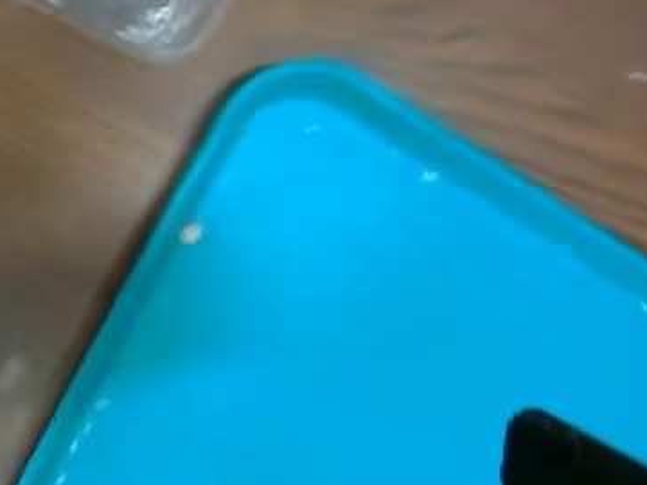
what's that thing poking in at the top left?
something clear and shiny, maybe plastic or glass
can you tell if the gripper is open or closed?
not really, only one dark tip shows at the bottom right, so i can't tell.
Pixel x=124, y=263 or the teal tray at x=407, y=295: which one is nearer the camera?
Pixel x=124, y=263.
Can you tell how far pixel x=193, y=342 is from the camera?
0.265 m.
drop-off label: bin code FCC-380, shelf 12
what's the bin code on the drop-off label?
the bin code is FCC-380.
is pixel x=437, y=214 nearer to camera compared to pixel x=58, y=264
Nope.
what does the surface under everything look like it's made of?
it looks like brown wood, going by the grain.
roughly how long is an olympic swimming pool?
50 metres
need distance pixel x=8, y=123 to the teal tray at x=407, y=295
0.204 m.
